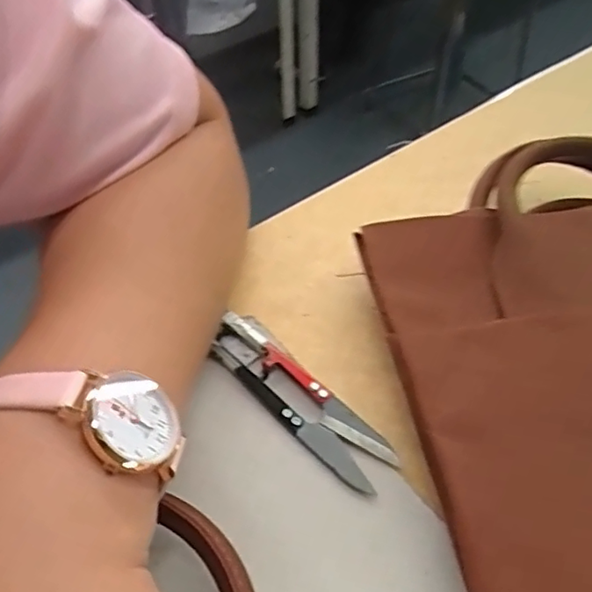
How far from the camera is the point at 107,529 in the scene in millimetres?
144

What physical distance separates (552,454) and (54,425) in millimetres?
161

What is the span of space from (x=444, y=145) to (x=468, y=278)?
16.1cm

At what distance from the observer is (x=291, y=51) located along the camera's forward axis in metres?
1.798

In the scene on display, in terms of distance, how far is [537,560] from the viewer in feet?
0.603

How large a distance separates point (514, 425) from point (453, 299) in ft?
0.198

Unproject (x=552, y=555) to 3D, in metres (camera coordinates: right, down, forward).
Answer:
(0.081, 0.082, 0.185)

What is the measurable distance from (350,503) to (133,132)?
162 millimetres

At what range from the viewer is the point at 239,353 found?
0.262m

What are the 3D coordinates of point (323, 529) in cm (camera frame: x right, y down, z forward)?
(1.0, 8.4, 21.2)

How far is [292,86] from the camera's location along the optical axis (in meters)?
1.889

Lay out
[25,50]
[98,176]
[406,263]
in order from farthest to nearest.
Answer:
1. [406,263]
2. [98,176]
3. [25,50]

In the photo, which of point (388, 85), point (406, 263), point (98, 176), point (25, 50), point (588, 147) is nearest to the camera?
point (25, 50)

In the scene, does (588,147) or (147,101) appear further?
(588,147)

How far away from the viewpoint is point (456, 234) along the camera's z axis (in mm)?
273

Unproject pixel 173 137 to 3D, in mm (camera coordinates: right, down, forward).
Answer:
(-51, -65, 242)

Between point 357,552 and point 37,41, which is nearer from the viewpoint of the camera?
point 37,41

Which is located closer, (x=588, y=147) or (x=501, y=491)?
(x=501, y=491)

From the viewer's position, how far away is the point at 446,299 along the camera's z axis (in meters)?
0.248

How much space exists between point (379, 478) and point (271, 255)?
133 mm

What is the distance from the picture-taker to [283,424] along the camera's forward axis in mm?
241

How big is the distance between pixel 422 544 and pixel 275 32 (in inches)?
71.29

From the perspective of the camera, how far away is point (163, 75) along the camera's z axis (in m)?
0.236
